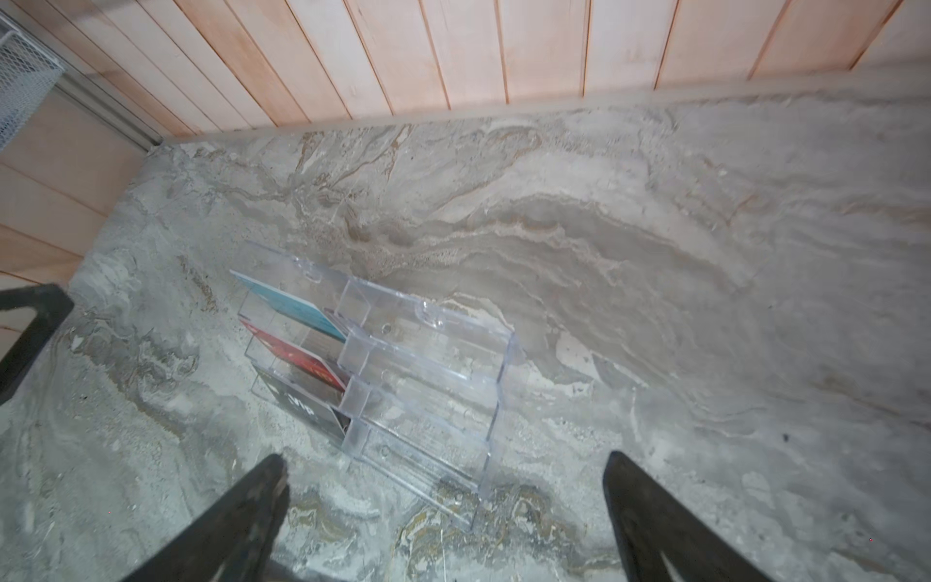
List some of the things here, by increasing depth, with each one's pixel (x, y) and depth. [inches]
- clear plastic card holder: [462, 458], 8.9 in
- clear plastic card holder: [420, 473], 9.1 in
- clear plastic card holder: [465, 409], 9.3 in

